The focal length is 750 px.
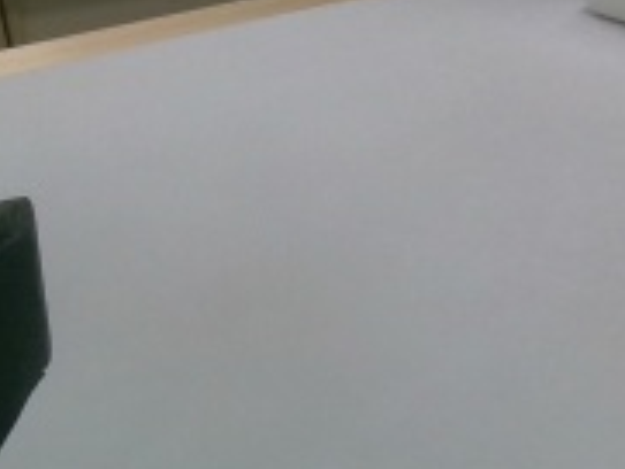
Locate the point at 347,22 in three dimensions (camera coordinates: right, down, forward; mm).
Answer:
(21, -132, 457)

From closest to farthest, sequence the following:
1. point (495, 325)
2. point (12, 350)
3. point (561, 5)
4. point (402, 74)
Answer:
point (12, 350), point (495, 325), point (402, 74), point (561, 5)

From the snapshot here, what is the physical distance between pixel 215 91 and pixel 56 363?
0.620 feet

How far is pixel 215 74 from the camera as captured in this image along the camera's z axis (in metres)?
0.39

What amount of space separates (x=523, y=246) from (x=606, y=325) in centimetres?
4.4

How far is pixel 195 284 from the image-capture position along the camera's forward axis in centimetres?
25.4

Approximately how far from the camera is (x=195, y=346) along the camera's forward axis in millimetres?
230

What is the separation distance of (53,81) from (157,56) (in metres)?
0.06

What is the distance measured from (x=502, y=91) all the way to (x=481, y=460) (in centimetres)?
22.7

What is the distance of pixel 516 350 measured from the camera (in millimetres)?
229

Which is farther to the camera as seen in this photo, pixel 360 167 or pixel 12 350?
pixel 360 167

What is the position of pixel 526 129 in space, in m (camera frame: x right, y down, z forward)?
(0.099, -0.049, 0.343)

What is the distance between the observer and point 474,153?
0.33 m

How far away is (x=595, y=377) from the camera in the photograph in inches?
8.66

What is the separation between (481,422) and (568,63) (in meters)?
0.26

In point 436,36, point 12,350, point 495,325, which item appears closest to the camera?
point 12,350

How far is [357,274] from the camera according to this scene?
258 millimetres

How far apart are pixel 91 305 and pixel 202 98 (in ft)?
0.51

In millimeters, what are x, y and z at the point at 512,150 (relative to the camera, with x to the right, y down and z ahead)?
(88, -38, 328)

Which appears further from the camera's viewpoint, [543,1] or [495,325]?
[543,1]

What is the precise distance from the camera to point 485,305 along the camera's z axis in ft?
0.81

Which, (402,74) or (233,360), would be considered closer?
(233,360)

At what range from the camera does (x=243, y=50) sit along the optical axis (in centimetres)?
41.9
